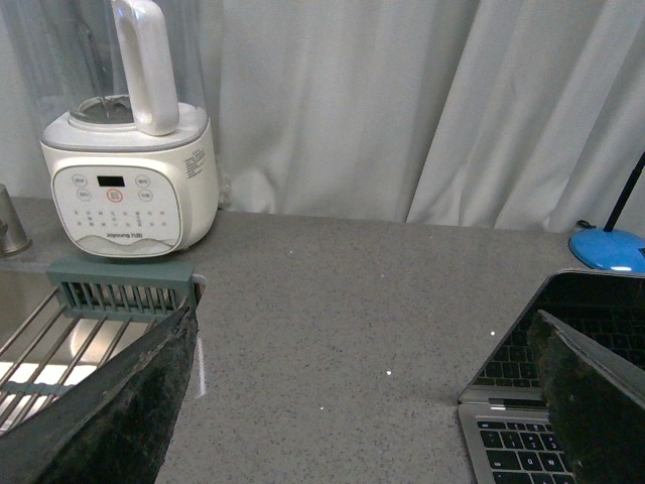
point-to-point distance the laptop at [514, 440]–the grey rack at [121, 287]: 50.7 cm
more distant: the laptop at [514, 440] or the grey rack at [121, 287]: the grey rack
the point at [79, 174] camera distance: 47.4 cm
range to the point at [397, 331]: 48.8 cm
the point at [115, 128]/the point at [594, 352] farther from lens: the point at [115, 128]
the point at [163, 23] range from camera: 43.3 cm
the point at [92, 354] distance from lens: 52.7 cm
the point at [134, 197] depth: 49.4 cm
